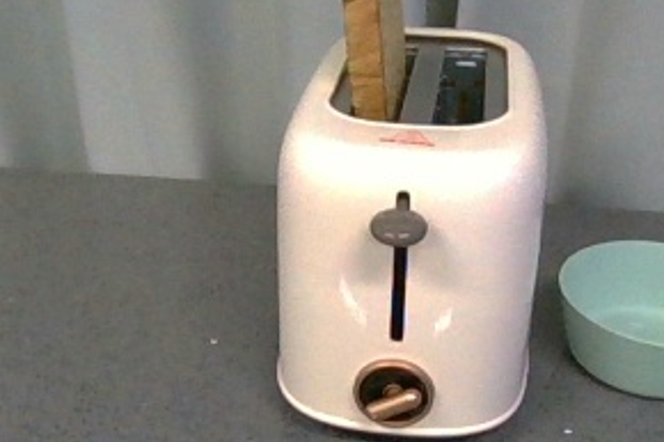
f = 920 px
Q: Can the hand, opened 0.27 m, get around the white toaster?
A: Yes.
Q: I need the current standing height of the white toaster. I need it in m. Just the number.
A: 0.165
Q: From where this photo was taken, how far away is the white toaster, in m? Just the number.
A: 0.401
